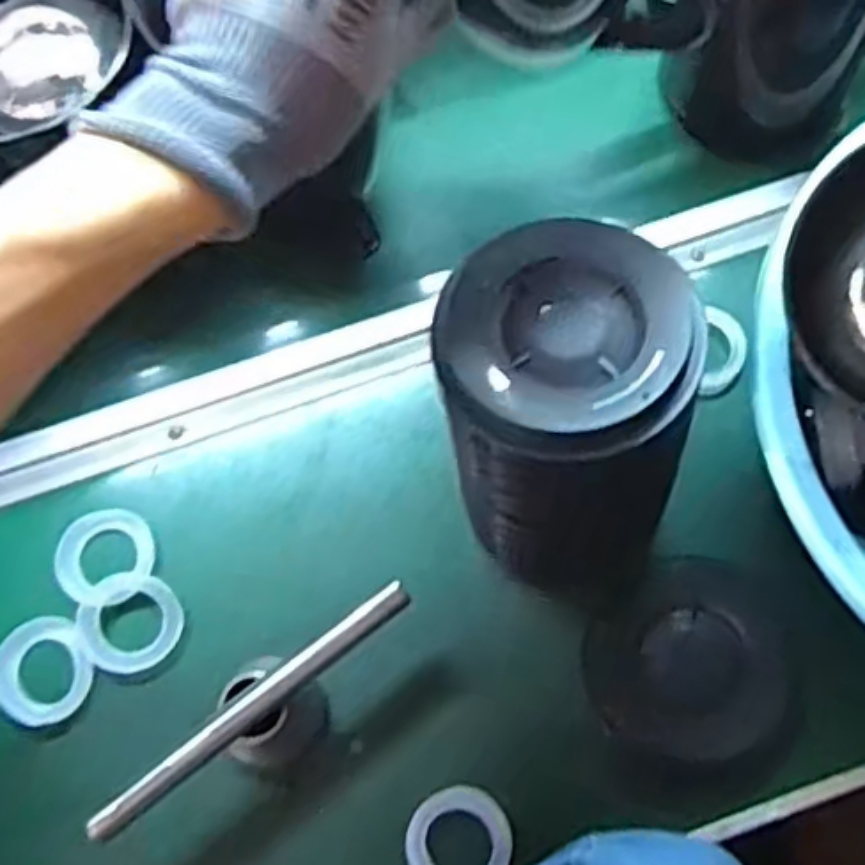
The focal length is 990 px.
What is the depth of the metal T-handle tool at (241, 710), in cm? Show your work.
Edge pixels: (88, 840), (403, 588)
Real span across the line of sight ~ 22.5 cm
Apparent span = sqrt((403 - 88)**2 + (840 - 588)**2) = 403 px
Distance from the camera = focal length * real span / apparent span = 990 * 22.5 / 403 = 55.3 cm
